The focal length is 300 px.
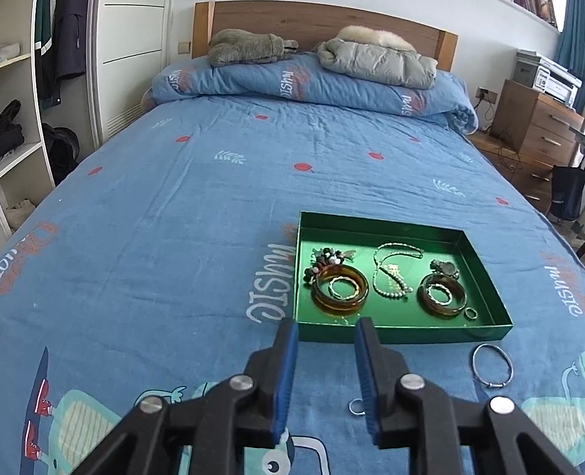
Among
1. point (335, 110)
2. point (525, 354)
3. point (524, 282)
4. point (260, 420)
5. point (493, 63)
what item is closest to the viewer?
point (260, 420)

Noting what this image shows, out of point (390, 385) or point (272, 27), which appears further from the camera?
point (272, 27)

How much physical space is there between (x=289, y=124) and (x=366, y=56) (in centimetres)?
54.6

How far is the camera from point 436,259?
460mm

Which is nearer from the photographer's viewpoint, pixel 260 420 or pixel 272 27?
pixel 260 420

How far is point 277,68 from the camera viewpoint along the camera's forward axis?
1.184m

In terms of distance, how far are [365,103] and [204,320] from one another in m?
1.182

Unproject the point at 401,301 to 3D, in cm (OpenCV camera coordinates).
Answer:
(14.8, 8.8, 38.6)

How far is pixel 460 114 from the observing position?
3.966ft

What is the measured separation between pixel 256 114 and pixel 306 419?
3.325 ft

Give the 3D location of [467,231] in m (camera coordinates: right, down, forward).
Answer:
(0.361, -0.015, 0.547)

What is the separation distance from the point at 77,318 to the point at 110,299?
0.060 meters

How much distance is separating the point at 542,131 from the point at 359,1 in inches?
53.11

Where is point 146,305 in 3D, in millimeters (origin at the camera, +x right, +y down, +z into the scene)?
(-194, 87, 355)

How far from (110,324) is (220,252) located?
7.63 inches

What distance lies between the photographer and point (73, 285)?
1.212ft

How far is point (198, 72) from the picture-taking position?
3.828 ft

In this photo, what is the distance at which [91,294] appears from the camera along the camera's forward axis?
36.0cm

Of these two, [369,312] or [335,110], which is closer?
[369,312]

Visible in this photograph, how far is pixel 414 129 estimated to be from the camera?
1.128 meters

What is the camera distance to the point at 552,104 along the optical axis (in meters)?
1.146

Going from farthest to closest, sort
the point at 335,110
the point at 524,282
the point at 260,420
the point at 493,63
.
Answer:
the point at 493,63
the point at 335,110
the point at 524,282
the point at 260,420

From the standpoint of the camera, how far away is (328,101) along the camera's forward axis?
121.2 cm
